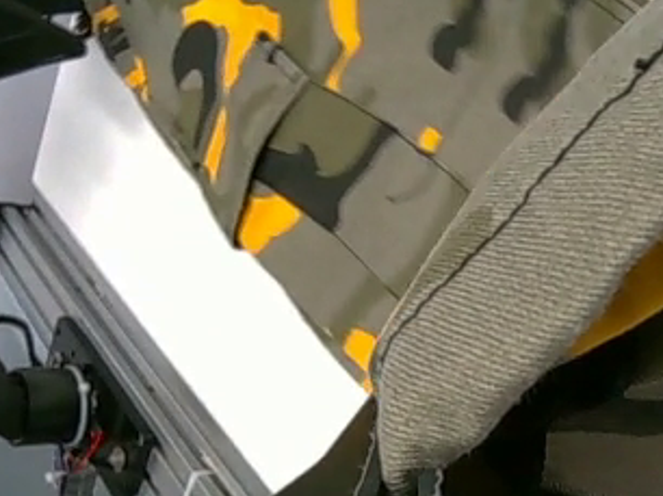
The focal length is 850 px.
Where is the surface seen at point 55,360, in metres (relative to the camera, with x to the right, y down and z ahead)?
(-0.246, 0.103, 0.799)

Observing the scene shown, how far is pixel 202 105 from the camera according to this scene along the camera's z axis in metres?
0.588

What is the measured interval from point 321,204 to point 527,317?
391 millimetres

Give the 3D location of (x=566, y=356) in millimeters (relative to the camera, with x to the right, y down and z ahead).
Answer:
(27, 12, 94)

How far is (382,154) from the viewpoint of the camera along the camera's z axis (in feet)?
1.484

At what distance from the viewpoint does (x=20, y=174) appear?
0.956 m

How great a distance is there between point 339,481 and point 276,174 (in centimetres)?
41.8

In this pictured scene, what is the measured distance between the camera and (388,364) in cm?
10.5

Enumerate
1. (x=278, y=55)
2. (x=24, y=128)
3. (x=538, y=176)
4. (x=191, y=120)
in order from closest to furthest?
1. (x=538, y=176)
2. (x=278, y=55)
3. (x=191, y=120)
4. (x=24, y=128)

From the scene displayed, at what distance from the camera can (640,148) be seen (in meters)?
0.087

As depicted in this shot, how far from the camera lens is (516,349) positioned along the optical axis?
0.304 feet

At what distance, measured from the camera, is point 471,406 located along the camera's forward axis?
0.096 m

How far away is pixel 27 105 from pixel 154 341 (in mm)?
379

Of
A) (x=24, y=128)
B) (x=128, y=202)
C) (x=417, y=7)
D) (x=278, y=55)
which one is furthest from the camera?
(x=24, y=128)

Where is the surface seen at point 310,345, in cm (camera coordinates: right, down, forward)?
(-1.1, 5.7, 50.1)

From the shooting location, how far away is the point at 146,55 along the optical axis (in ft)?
2.166

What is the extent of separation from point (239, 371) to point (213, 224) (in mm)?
108

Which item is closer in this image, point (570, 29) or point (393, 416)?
point (393, 416)

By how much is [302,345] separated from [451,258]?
0.412 meters

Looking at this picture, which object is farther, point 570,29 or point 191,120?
point 191,120

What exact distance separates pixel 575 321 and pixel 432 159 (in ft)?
1.127

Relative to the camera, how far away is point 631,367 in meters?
0.130
